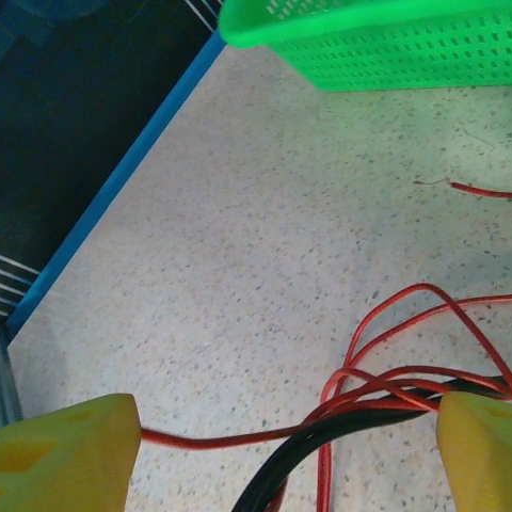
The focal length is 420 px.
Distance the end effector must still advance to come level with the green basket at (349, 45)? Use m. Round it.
approx. 0.24 metres
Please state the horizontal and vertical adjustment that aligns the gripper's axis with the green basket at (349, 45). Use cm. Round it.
right 4 centimetres / up 8 centimetres
